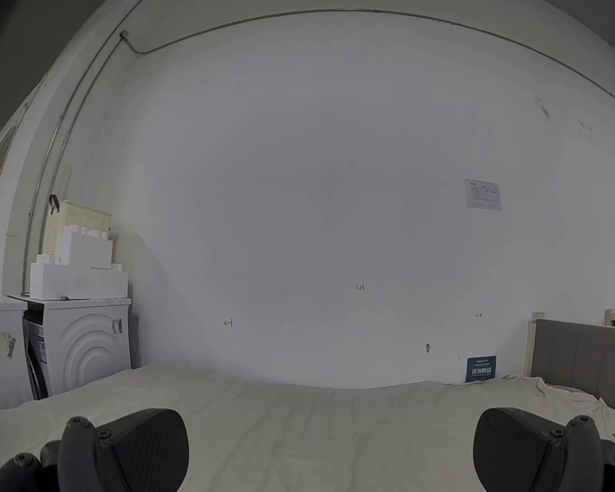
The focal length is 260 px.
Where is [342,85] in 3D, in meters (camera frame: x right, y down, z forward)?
(0.186, -0.989, 1.396)

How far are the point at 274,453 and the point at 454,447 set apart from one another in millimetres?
483

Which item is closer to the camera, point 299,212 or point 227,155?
point 299,212

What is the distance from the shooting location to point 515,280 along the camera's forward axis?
3.428ft

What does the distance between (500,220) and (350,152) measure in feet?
2.865

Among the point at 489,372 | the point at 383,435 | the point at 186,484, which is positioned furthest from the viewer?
the point at 489,372

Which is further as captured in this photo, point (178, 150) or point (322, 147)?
point (178, 150)

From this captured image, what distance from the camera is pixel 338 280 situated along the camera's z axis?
3.883 ft

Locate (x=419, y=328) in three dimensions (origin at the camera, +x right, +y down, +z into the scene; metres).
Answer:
(0.522, 0.378, 1.082)

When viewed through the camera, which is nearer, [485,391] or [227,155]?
[485,391]

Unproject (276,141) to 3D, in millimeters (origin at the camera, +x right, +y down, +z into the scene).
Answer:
(-175, -581, 1372)

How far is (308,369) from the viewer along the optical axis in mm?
1117

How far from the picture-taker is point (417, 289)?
1.121 m

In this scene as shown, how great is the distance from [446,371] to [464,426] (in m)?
0.498

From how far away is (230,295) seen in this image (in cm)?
124.7

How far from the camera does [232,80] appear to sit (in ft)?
5.045

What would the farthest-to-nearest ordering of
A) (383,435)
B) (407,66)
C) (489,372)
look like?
(407,66)
(489,372)
(383,435)

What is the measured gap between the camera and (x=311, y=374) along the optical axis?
1110 millimetres

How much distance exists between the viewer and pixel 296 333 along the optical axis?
1.160 m

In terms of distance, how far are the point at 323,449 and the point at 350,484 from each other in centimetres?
15.5

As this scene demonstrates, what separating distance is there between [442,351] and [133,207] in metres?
1.989

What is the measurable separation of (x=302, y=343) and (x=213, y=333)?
46.7 centimetres

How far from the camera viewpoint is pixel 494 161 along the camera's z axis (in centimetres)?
118.1
